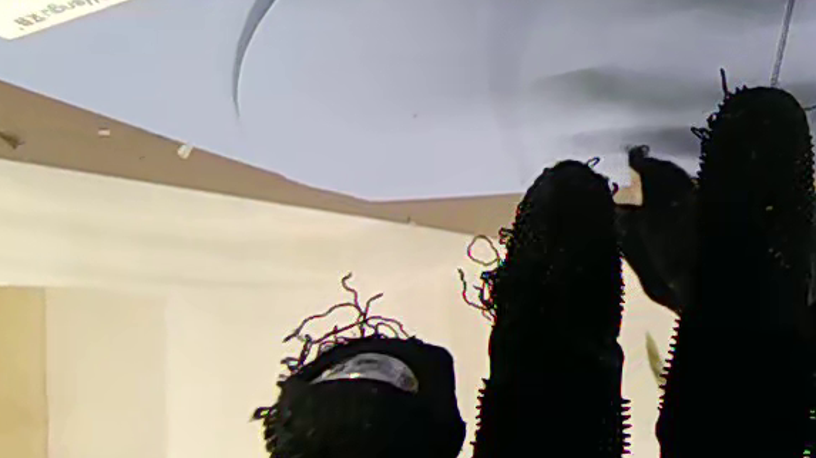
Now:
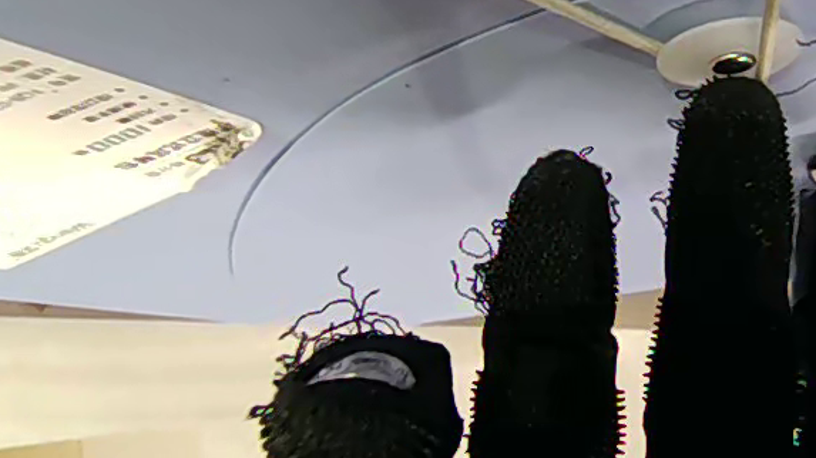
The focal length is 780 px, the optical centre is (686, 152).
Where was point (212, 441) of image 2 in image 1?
[181, 306]
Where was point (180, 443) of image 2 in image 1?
[146, 303]
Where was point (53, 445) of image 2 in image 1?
[15, 289]
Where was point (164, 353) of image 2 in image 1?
[135, 212]
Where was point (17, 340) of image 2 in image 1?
out of view
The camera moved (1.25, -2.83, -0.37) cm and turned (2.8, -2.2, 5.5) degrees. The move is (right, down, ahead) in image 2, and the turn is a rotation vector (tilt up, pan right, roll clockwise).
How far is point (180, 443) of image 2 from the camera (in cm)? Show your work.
Same point in image 1: (146, 303)
Lens distortion: small
Corrected for the turn = (146, 303) rotated by (-2.8, 2.2, -5.5) degrees = (201, 388)
Shift in y = 388 - 443 = -55 px
Pixels from centre = 388 - 152 = 236 px
Depth = (focal length · move down - pixels from centre · move ahead) / shift = (780 · (-2.83) - 236 · (-0.37)) / (-55) = (-2207.4 - (-87.32)) / (-55) = -2120.08 / (-55) = 38.5 cm
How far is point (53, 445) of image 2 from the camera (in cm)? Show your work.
Same point in image 1: (15, 289)
Lens distortion: too large to triangulate
Depth ≈ 33.5 cm
